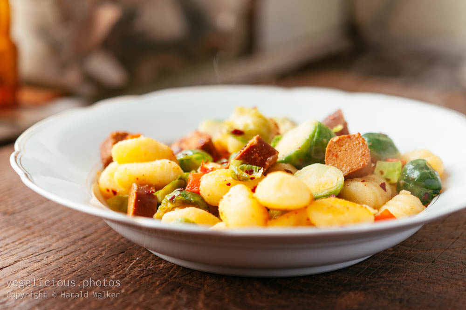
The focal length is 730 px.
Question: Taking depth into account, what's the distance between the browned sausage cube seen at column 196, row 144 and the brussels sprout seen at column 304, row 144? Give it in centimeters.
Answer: approx 7.3 centimeters

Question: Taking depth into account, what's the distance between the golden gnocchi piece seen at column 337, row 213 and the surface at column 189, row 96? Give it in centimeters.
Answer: approx 22.4 centimeters

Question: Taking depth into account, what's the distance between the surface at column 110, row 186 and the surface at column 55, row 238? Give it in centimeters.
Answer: approx 3.9 centimeters

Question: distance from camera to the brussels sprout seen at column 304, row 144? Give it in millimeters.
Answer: Approximately 375 millimeters.

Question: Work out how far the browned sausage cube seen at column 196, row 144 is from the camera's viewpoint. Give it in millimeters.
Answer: Approximately 419 millimeters.

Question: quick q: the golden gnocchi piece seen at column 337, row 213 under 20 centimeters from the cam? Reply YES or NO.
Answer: NO.

